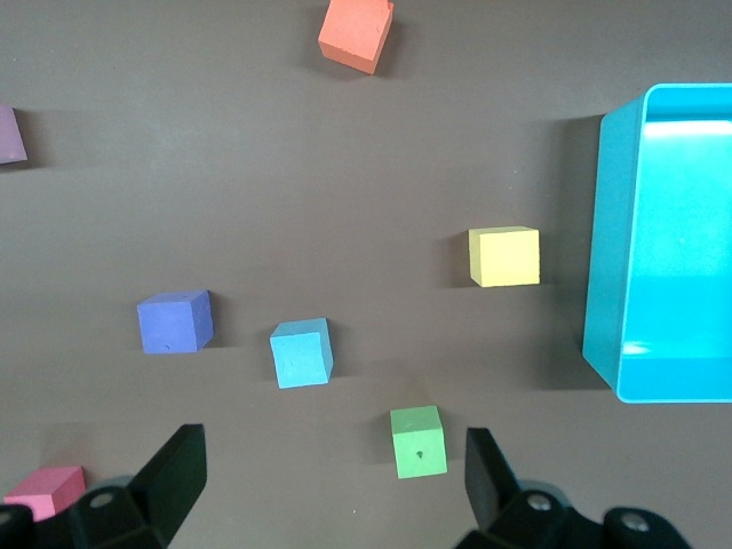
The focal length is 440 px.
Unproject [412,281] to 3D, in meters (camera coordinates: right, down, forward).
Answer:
(0.054, 0.007, 0.547)

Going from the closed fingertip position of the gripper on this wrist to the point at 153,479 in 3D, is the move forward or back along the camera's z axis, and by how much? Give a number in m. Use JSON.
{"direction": "back", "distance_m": 0.049}

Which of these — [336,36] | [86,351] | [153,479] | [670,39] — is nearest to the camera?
[153,479]

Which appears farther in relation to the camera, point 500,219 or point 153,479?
point 500,219

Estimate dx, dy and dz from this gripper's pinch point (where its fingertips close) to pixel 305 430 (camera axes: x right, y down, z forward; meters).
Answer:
(-0.072, 0.145, 0.421)

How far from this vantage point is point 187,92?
1.665 feet

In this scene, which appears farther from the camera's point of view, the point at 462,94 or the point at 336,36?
the point at 462,94

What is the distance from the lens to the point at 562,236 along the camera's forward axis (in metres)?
0.536

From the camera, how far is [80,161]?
0.522 meters

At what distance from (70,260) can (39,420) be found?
0.227m

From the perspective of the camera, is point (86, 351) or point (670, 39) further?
point (86, 351)

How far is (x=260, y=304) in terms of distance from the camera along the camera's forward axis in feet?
1.817

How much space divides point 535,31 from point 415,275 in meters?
0.308

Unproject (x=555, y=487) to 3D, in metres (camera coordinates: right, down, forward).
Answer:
(0.254, 0.288, 0.597)

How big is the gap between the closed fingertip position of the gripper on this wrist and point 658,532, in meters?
0.101

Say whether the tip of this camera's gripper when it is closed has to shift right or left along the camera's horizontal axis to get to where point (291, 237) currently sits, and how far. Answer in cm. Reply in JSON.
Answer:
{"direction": "left", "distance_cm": 8.3}

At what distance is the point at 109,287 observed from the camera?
1.806ft

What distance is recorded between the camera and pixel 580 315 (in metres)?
0.554

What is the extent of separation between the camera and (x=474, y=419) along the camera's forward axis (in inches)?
22.84

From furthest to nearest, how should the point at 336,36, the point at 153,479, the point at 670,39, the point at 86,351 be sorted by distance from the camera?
the point at 86,351 > the point at 670,39 > the point at 336,36 > the point at 153,479

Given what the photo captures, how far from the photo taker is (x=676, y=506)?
60.1cm

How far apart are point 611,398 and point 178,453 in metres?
0.590

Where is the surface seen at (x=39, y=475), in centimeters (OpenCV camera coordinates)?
(-43.5, 26.3, 57.9)

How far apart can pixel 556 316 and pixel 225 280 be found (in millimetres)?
415

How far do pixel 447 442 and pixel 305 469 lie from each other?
19.4 cm

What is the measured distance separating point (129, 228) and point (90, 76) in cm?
17.7

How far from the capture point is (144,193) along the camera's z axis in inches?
20.83
